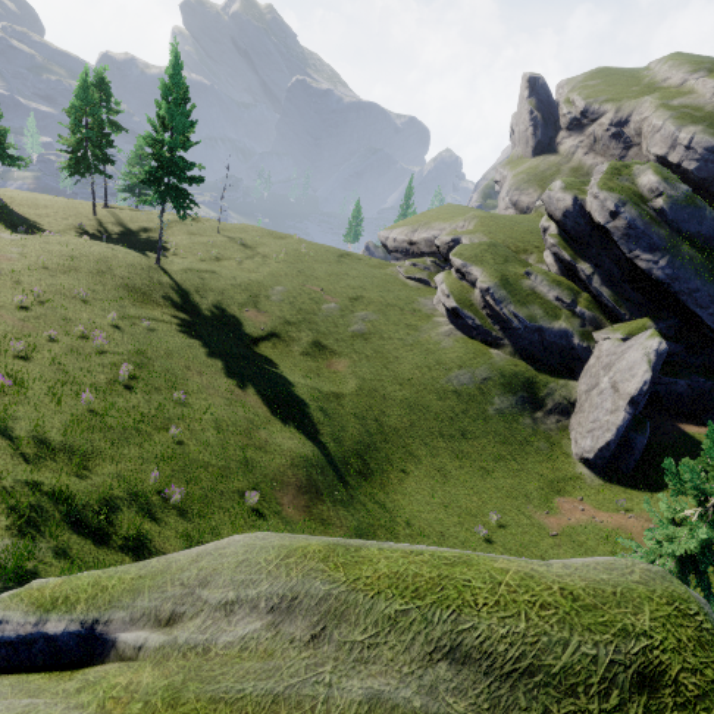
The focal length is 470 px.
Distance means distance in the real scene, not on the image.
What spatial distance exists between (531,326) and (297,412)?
65.6 ft

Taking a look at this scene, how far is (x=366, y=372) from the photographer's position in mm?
33600

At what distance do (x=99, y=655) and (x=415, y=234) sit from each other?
2253 inches

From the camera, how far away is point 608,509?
26.3m

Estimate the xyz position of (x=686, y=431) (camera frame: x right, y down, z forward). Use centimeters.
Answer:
(2170, 485, 3062)

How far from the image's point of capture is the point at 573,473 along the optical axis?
2929 cm

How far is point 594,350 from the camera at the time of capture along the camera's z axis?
34.7 meters

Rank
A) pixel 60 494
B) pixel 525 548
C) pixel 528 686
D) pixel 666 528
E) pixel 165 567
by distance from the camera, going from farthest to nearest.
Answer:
pixel 525 548
pixel 666 528
pixel 60 494
pixel 165 567
pixel 528 686

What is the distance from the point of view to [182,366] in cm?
2652

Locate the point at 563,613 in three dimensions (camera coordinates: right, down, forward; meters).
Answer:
(1.01, 1.25, 2.31)

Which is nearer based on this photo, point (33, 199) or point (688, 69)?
point (33, 199)

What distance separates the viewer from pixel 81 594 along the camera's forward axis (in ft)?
12.7

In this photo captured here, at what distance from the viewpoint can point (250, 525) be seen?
17959 mm

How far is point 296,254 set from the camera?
49499 millimetres

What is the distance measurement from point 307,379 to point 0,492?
64.4ft

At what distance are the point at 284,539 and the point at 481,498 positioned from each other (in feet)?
81.6

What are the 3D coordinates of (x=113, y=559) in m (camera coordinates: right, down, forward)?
(-6.50, 5.40, 12.89)

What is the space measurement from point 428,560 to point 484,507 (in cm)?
2482

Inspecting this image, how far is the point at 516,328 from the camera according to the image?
119 ft

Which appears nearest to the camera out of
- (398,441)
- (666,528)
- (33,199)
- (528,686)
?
(528,686)

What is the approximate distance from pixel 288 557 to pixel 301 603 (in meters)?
0.35

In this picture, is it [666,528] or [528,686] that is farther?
[666,528]

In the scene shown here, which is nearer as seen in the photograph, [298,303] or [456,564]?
[456,564]
